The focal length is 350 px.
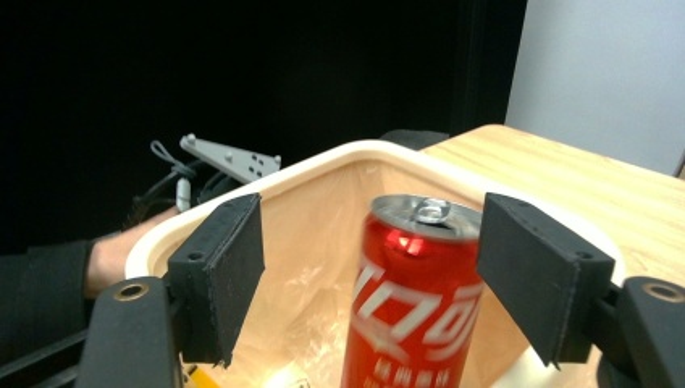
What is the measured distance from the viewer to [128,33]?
798 mm

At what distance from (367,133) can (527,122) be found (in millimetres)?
812

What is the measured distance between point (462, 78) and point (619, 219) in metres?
1.267

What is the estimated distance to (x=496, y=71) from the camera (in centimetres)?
144.6

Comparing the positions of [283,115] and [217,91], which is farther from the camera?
[283,115]

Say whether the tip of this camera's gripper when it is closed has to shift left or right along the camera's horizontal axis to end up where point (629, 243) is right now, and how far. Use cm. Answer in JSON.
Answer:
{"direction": "right", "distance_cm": 27.2}

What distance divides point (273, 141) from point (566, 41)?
122.5 centimetres

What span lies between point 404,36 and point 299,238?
1.292m

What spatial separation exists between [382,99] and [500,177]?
997 mm

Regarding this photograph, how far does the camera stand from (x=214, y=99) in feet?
3.278

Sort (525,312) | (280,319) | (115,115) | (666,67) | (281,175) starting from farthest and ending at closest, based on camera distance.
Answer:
1. (666,67)
2. (115,115)
3. (280,319)
4. (281,175)
5. (525,312)

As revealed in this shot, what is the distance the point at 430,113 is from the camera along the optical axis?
1579 mm

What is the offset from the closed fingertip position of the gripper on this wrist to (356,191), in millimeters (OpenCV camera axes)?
(1, -8, 130)

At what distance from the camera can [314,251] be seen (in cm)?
24.6

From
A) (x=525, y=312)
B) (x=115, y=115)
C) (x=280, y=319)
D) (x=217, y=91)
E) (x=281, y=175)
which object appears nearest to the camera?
(x=525, y=312)

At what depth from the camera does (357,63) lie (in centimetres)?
127.4

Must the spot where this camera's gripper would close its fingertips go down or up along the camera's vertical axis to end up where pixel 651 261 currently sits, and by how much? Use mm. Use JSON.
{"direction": "down", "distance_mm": 55}

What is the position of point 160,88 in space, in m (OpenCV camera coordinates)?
(-0.458, -0.267, 0.884)

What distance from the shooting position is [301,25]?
109.4 cm

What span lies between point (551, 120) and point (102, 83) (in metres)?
1.672

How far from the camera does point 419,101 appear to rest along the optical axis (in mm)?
1509

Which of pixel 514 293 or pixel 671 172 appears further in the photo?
pixel 671 172

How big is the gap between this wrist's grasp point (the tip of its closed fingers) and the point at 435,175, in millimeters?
96

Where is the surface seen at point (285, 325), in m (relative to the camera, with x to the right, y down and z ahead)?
(-0.041, 0.096, 0.256)

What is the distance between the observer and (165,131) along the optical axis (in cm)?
92.5

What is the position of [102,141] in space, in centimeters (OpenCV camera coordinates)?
(-57.4, -12.5, 83.6)
